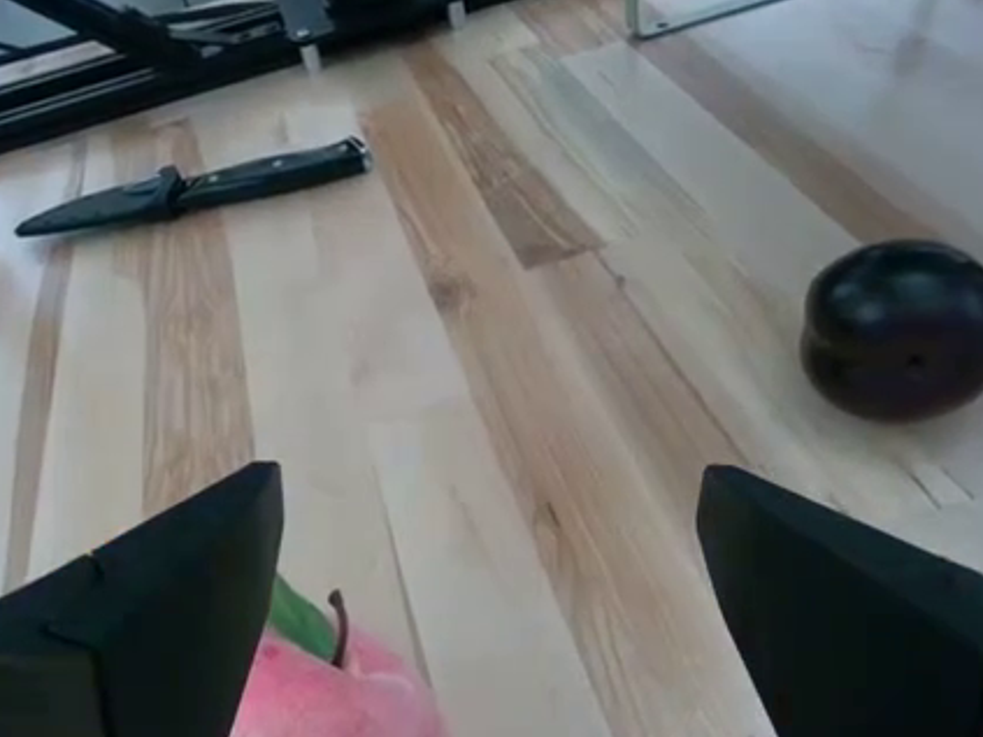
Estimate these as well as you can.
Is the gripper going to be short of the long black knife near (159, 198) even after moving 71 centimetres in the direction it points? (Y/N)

N

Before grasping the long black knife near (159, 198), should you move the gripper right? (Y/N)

N

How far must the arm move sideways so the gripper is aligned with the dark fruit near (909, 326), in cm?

right 13.2 centimetres

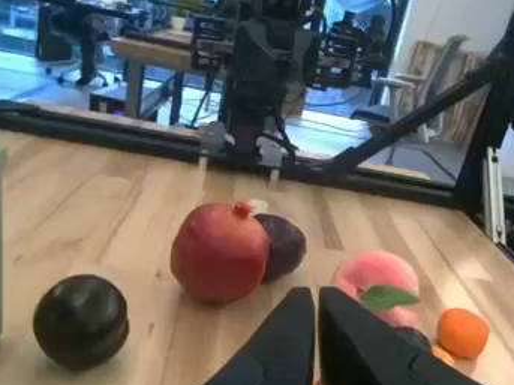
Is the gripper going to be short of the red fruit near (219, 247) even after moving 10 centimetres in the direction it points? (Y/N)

Y

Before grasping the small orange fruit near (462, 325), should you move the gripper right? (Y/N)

Y

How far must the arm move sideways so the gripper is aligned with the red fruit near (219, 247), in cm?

left 5.6 centimetres

